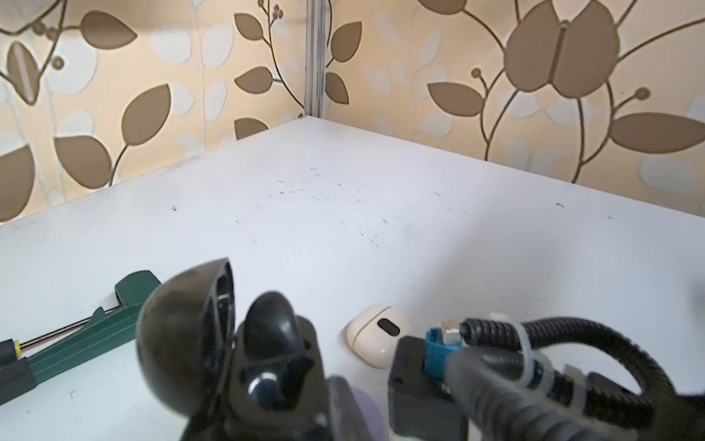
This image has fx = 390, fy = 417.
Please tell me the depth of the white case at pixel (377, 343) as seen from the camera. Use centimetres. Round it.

33

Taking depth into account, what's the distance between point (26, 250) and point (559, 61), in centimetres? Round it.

79

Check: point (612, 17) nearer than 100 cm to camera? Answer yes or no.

yes

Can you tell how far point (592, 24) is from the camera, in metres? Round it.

0.63

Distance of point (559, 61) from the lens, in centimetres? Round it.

67

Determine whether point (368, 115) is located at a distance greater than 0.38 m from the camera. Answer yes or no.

yes

